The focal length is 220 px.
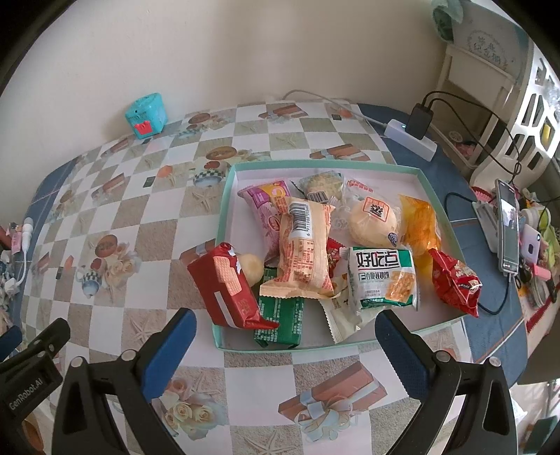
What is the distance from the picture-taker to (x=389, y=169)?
0.947ft

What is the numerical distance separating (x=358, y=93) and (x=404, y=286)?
519mm

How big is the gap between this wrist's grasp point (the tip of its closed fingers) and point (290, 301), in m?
0.062

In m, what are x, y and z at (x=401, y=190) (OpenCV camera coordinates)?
(0.185, -0.088, 0.295)

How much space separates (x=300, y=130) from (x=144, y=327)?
0.405 m

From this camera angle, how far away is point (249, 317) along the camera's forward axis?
159mm

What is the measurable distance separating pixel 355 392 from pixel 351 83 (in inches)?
24.22

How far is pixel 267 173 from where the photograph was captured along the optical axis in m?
0.291

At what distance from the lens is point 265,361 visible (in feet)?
0.612

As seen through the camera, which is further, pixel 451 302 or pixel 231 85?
pixel 231 85

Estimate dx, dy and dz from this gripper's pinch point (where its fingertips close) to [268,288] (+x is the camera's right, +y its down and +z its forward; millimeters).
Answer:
(-13, -4, 38)

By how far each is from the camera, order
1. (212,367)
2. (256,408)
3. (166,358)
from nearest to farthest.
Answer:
(166,358) → (256,408) → (212,367)

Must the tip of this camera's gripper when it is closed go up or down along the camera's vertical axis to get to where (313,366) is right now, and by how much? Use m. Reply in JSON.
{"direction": "down", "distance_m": 0.079}

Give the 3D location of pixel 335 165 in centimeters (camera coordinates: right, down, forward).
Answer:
(7.4, -11.6, 28.6)

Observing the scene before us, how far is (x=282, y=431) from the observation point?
0.146 meters

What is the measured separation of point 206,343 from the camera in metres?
0.193

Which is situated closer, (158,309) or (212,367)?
(212,367)

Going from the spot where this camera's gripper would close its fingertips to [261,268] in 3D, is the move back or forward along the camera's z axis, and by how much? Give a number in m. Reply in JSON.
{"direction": "forward", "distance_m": 0.062}

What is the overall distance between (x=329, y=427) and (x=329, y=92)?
0.634m

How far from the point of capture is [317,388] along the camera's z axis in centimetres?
17.1

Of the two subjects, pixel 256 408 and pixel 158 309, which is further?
pixel 158 309

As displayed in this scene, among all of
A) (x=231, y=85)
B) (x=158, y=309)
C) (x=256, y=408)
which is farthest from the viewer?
(x=231, y=85)

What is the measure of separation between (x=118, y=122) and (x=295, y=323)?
25.29 inches

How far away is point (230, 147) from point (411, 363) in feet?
1.257

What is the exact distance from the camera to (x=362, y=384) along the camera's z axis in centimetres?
17.0

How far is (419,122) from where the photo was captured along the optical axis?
1.001 feet

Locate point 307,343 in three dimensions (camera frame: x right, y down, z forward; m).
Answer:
(0.023, 0.094, 0.194)
